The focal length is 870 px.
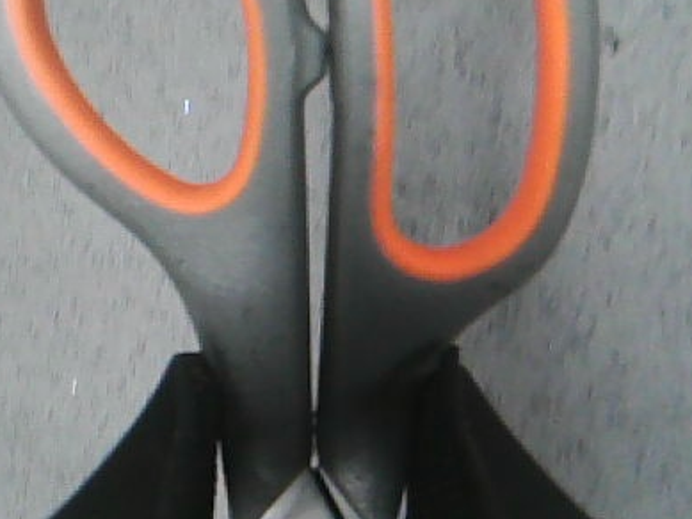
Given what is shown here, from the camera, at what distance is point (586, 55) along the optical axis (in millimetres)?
111

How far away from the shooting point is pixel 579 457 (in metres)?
0.32

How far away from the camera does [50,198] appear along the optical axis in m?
0.42

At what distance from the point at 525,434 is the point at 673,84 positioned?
13.7 centimetres

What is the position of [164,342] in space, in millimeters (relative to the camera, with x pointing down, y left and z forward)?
(36, 79, 386)

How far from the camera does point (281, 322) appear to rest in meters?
0.11

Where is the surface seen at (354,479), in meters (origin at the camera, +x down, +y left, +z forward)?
(0.029, -0.001, 0.122)

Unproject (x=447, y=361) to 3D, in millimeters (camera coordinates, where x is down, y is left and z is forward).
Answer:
(13, -13, 115)

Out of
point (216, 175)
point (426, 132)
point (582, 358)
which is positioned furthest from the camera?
point (216, 175)

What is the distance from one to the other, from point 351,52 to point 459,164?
242 mm

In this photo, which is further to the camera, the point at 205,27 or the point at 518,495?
the point at 205,27

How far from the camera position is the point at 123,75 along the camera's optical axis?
411 millimetres

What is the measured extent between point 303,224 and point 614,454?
0.760ft

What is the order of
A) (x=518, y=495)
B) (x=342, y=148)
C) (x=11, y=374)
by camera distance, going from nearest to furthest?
1. (x=518, y=495)
2. (x=342, y=148)
3. (x=11, y=374)

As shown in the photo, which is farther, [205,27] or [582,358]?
[205,27]

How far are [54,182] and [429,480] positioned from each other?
35.7cm

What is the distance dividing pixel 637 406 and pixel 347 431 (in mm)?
219

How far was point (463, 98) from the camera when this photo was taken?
0.35m

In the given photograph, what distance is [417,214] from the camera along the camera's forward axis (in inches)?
13.71

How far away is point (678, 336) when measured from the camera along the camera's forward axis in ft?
1.01

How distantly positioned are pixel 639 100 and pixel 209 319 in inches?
9.85

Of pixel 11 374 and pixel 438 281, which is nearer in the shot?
pixel 438 281

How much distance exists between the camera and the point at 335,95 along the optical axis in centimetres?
10.9
